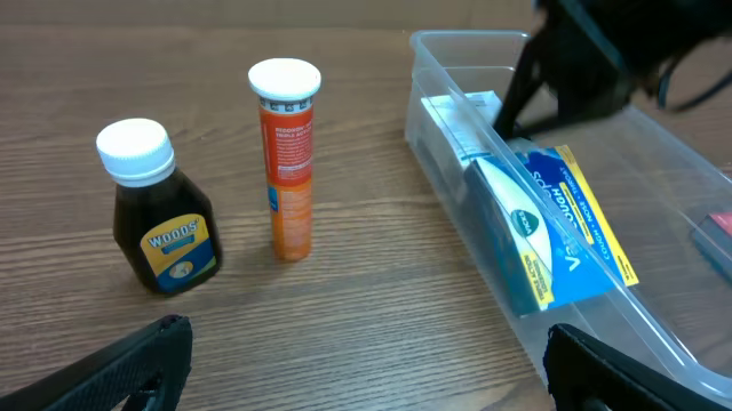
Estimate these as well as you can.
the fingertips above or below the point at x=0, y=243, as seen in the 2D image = below
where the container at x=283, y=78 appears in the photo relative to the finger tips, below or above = above
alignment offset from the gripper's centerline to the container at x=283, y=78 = left 4 cm, up 5 cm
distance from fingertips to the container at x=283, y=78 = 13 cm
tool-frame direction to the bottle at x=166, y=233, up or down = down
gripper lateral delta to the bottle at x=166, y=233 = left 11 cm
